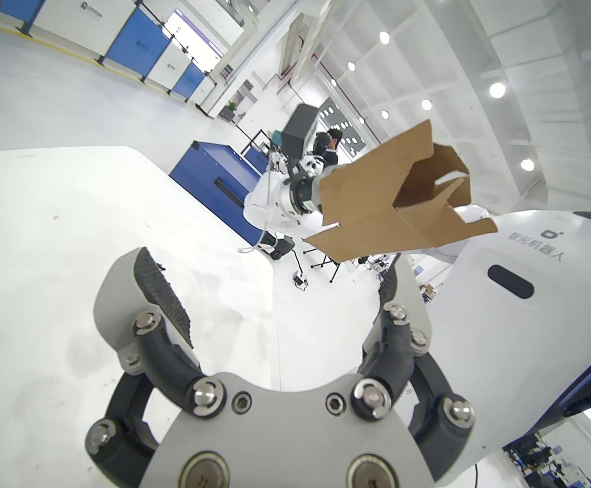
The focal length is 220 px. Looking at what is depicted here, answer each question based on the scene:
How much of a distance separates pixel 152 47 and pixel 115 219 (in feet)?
16.862

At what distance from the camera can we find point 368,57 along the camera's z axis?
4.437 metres

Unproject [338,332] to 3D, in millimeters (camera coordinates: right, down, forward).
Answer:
(671, 1082, 2889)

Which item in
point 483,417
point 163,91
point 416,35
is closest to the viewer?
point 483,417

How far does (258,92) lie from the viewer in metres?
5.991

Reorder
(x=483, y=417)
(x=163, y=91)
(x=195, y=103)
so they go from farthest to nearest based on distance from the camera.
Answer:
(x=195, y=103)
(x=163, y=91)
(x=483, y=417)

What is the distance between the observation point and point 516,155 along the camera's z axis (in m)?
3.535

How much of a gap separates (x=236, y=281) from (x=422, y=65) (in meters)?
5.062

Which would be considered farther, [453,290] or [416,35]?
[416,35]

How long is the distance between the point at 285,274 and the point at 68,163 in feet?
8.600

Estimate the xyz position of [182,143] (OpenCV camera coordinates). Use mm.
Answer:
(-1648, -1677, 3394)

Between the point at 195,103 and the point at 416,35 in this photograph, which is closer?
the point at 416,35

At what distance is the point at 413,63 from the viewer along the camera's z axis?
3682 mm

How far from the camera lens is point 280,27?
4.409 m

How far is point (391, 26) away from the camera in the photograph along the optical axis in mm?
3449

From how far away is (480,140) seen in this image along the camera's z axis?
379.5 centimetres

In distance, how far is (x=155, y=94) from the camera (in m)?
4.165

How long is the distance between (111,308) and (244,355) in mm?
380

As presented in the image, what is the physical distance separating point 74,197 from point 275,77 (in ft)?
23.765

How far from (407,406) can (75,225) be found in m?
0.586

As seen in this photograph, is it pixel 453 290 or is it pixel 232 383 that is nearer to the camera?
pixel 232 383

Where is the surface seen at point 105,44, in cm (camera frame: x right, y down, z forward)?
(-266.5, -301.0, 289.2)

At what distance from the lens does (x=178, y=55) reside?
4.172m
